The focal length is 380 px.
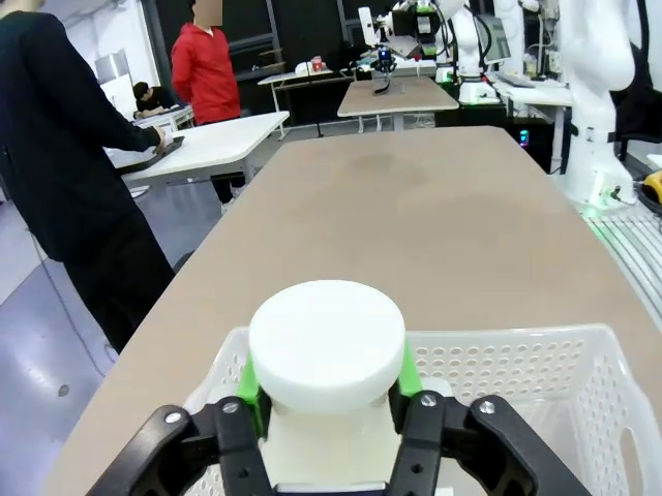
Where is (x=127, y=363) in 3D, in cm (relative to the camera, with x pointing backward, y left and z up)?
(-34.8, 21.4, -11.6)

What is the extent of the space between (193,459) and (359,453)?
0.056 meters

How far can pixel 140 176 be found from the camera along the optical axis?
41.82 inches

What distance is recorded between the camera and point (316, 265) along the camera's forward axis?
18.14 inches

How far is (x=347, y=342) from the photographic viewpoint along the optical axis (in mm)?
106

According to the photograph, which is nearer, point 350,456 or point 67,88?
point 350,456

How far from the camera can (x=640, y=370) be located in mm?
241

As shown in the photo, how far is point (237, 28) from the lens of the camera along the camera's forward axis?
12.838 feet

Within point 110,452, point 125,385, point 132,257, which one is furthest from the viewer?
point 132,257

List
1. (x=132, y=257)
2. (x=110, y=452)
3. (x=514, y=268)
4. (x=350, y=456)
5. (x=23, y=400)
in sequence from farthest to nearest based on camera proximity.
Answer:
(x=23, y=400) > (x=132, y=257) > (x=514, y=268) > (x=110, y=452) > (x=350, y=456)

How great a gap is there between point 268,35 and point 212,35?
2.146m

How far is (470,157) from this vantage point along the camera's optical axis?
715 mm

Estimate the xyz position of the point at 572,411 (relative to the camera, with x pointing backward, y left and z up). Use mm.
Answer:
(-236, -194, -126)

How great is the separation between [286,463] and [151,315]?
355 mm

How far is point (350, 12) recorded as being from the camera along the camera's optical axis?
3530mm

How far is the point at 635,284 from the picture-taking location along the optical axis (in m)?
0.505

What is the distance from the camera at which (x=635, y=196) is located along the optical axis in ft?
2.259

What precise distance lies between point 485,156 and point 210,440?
754mm

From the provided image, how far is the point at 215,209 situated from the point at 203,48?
1309 mm

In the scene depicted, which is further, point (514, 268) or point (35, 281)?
point (35, 281)

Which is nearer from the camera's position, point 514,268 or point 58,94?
point 514,268

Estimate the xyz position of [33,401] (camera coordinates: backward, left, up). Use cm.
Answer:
(-136.0, 149.5, -74.4)
